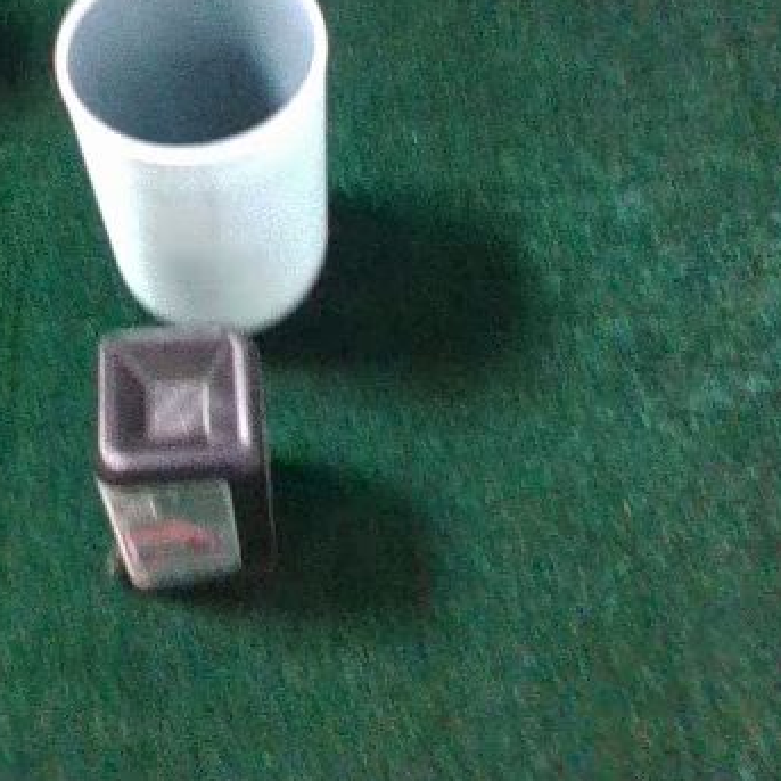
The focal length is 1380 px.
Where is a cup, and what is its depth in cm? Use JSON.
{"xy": [192, 48], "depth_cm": 41.2}
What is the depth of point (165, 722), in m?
0.373
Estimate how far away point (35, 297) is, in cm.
44.7
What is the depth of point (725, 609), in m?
0.385
